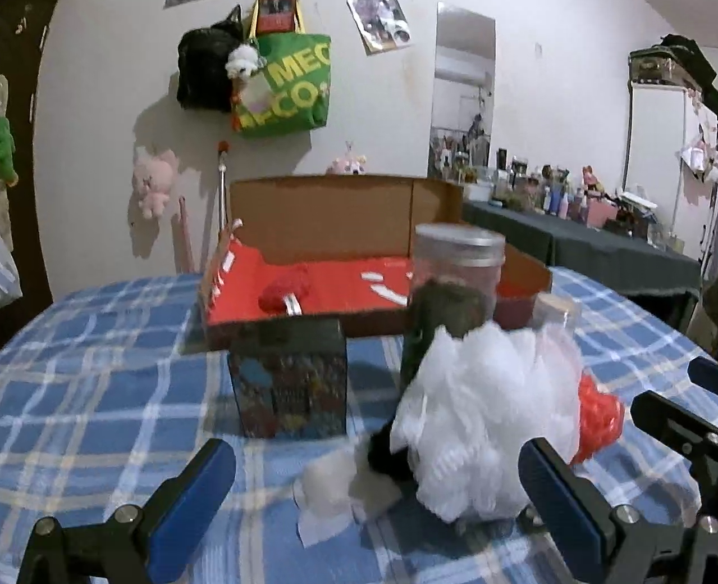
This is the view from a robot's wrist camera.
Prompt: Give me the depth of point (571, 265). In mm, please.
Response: 864 millimeters

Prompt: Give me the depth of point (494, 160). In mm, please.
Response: 1425 millimeters

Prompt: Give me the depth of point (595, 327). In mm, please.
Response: 376 millimeters

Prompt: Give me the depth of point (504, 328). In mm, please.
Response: 347 millimeters

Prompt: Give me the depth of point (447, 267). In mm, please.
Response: 189 millimeters

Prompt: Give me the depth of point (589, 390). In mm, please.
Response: 158 millimeters

